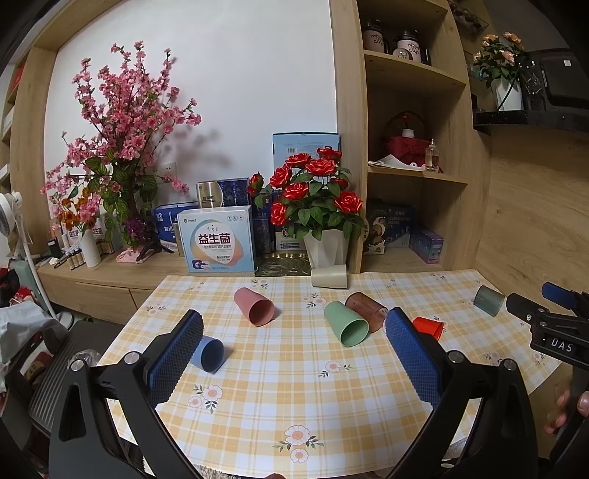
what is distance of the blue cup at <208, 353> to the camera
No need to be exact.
39 cm.

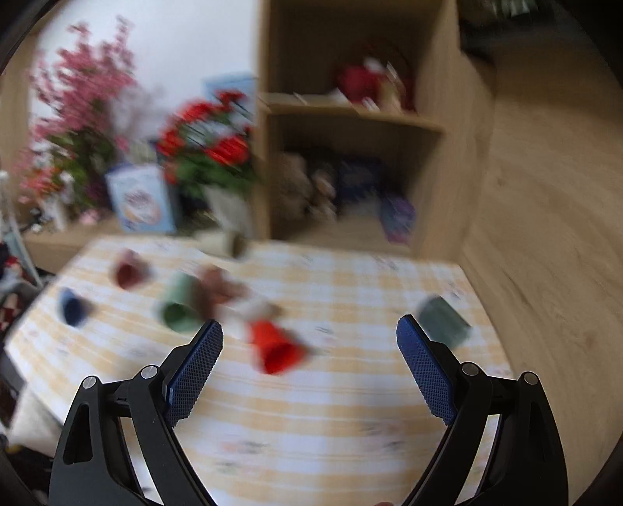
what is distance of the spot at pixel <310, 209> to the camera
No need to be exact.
77 cm.

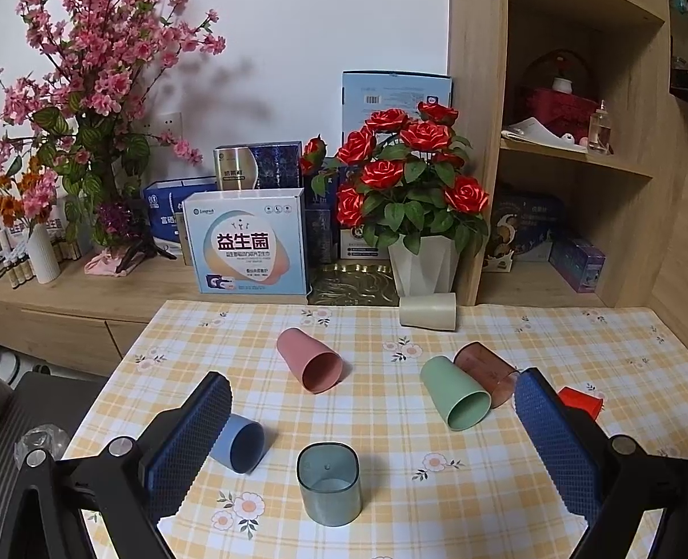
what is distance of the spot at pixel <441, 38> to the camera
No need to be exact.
73 cm.

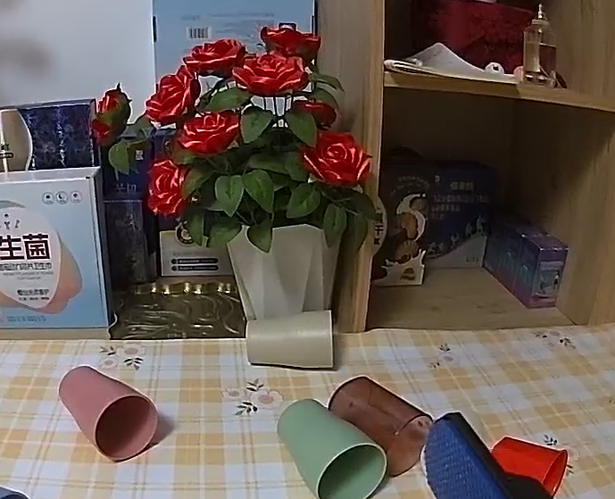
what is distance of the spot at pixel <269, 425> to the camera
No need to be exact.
55 cm.

